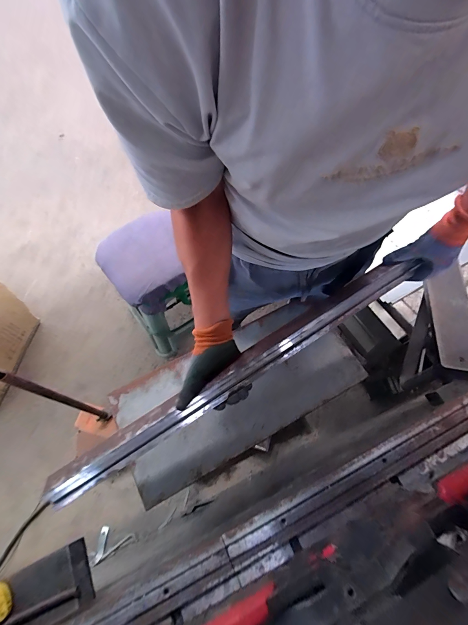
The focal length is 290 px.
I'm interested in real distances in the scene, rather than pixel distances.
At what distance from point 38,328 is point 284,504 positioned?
1.514 metres

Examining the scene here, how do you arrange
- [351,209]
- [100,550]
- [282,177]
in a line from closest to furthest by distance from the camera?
1. [282,177]
2. [351,209]
3. [100,550]

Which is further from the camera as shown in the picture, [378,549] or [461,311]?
[461,311]

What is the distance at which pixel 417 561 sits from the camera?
0.652 feet

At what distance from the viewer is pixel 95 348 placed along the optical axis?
1468mm

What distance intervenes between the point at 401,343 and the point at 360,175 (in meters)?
0.801

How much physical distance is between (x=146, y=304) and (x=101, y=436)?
1.923ft

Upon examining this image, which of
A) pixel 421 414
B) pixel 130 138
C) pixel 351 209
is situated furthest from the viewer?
pixel 421 414

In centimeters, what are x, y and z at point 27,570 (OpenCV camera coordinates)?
(-37.9, 47.2, 53.7)

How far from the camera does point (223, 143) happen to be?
8.90 inches

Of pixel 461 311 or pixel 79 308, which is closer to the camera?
pixel 461 311

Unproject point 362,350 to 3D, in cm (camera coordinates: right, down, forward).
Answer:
(50.9, 15.1, 115.4)

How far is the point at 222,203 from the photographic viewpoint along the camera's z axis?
0.449m

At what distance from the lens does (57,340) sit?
150.3 centimetres

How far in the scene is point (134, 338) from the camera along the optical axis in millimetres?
1467

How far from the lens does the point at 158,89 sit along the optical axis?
18.0 centimetres

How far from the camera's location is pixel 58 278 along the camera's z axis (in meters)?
1.687

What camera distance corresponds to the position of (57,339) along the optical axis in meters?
1.504

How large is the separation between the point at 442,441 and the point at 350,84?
588 millimetres

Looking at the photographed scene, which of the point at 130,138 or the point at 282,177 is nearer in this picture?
the point at 130,138

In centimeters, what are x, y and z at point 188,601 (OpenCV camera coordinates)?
(-6.8, 42.7, 43.3)

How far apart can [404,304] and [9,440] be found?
1.682 metres

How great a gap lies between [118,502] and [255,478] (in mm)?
565
